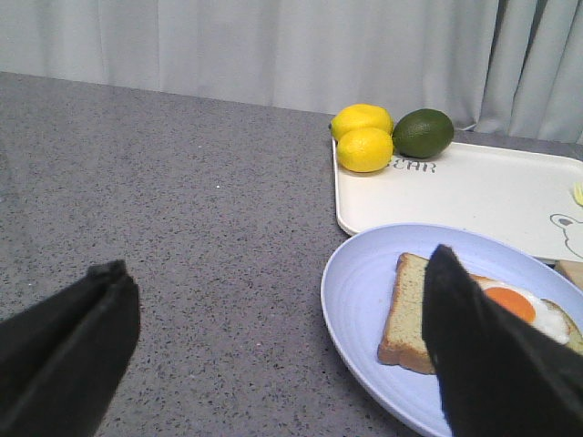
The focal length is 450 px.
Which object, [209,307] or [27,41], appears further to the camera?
[27,41]

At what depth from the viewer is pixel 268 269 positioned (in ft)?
1.31

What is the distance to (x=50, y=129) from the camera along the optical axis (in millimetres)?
579

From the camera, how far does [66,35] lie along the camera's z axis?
69.9cm

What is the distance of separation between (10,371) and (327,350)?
289 millimetres

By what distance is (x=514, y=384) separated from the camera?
75mm

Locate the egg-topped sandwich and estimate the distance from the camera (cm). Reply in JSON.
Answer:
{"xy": [474, 314], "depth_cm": 8.6}

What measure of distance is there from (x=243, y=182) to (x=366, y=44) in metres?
0.32

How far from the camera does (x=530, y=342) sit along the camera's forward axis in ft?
0.24

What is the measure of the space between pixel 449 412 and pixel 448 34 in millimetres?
682

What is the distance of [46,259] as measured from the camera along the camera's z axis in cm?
37.8

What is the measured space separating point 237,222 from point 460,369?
1.230 ft

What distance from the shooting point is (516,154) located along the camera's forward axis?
66.4cm

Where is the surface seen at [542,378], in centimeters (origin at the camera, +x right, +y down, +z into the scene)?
(3.8, 2.7, 6.8)

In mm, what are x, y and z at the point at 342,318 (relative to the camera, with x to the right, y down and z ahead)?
(40, 94, 349)

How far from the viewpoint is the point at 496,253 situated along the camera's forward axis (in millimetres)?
419

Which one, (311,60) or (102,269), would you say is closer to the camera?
(102,269)

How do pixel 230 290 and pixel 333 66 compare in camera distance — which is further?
pixel 333 66
